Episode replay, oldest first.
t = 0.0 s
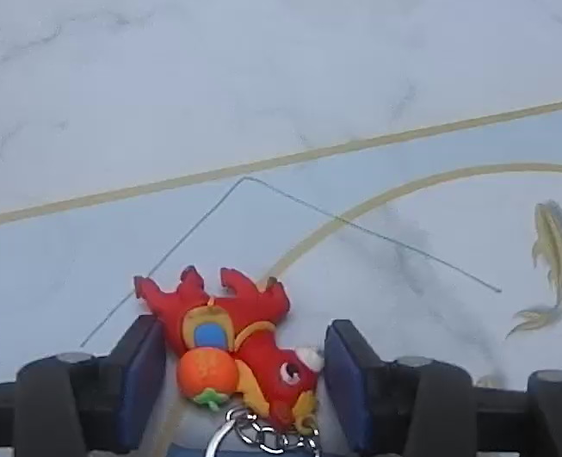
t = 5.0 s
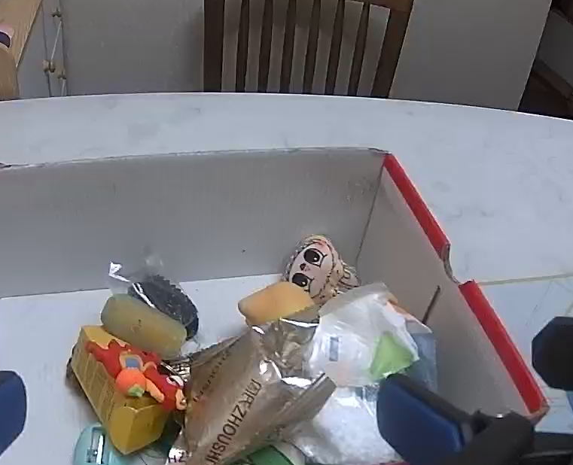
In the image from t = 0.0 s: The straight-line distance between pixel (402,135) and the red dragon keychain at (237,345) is 11.1 cm.
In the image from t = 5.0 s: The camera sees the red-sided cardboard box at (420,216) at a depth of 33.7 cm.
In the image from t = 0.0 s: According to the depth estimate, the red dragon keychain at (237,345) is 15.5 cm from the camera.
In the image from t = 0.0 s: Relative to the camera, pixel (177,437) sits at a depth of 15.6 cm.
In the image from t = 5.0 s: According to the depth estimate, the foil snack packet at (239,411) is 24.7 cm from the camera.
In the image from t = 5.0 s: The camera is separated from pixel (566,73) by 271.9 cm.
